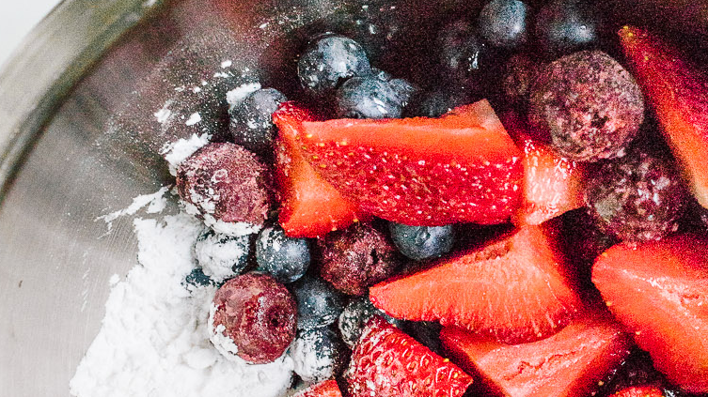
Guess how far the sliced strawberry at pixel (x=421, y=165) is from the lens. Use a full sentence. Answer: In this image, the depth of the sliced strawberry at pixel (x=421, y=165) is roughly 14.3 inches.
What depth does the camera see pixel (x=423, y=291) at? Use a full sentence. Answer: In this image, the depth of pixel (x=423, y=291) is roughly 14.9 inches.
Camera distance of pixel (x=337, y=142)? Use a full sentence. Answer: Seen from the camera, pixel (x=337, y=142) lies at a depth of 14.4 inches.
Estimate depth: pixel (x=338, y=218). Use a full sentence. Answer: The distance from the camera to pixel (x=338, y=218) is 15.0 inches.
